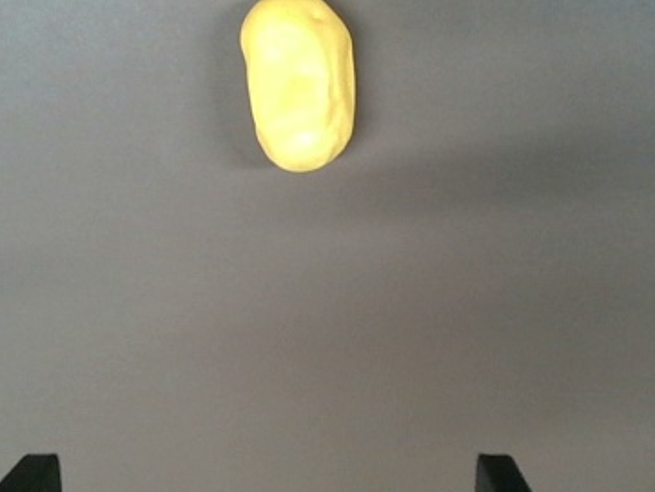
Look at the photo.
Along the viewing direction, how far away is point (287, 414) (mm)? A rough figure will do. Return JSON.

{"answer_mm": 469}

900 mm — is point (195, 449) closer than that to the camera? Return JSON.

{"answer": true}

Depth ordering question: point (283, 131) in front of point (541, 476) relative to the camera? Return JSON.

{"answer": true}

Compute the norm of the vector from point (287, 414) to point (33, 447). Answer in mm. A rough figure will do. Return JSON.

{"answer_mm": 175}

Need depth of point (33, 447) from the camera. Answer in mm. A rough figure will do. Return JSON.

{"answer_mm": 474}

Give an estimate of the distance between point (387, 240) and point (195, 449). Answer in mm. A rough figure will do. Return JSON.

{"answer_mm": 195}

From the camera's point of view, is point (387, 240) more than 670 mm away? Return JSON.

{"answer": false}

